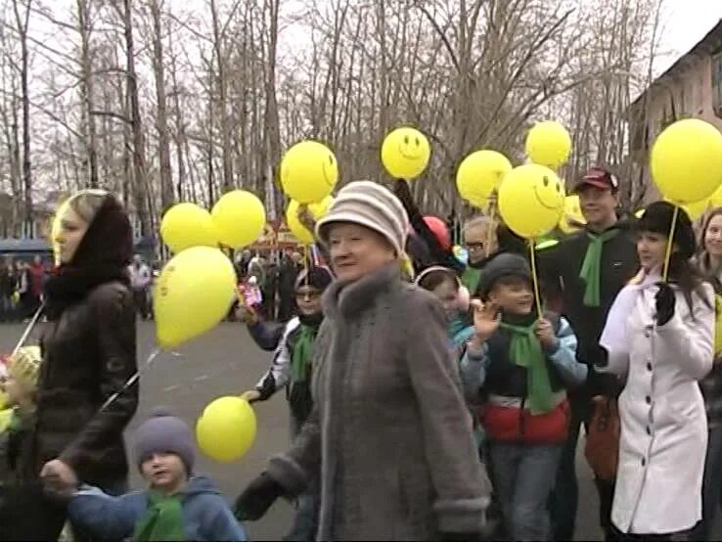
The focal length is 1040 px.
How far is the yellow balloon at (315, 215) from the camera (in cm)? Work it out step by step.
Opposite edges: (286, 206), (330, 206)
True span ≈ 26.2 cm
Apparent span = 330 − 286 = 44 px
Depth = focal length × true span ÷ apparent span = 1040 × 26.2 ÷ 44 = 619.3 cm
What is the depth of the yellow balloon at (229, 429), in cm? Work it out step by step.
Opposite edges: (225, 396), (225, 462)
True span ≈ 28.2 cm
Apparent span = 462 − 396 = 66 px
Depth = focal length × true span ÷ apparent span = 1040 × 28.2 ÷ 66 = 444.4 cm
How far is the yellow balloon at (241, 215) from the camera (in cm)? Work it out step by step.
Opposite edges: (237, 189), (237, 249)
True span ≈ 31.4 cm
Apparent span = 249 − 189 = 60 px
Depth = focal length × true span ÷ apparent span = 1040 × 31.4 ÷ 60 = 544.3 cm
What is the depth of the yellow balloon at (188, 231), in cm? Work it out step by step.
Opposite edges: (159, 231), (216, 231)
True span ≈ 29.3 cm
Apparent span = 216 − 159 = 57 px
Depth = focal length × true span ÷ apparent span = 1040 × 29.3 ÷ 57 = 534.6 cm
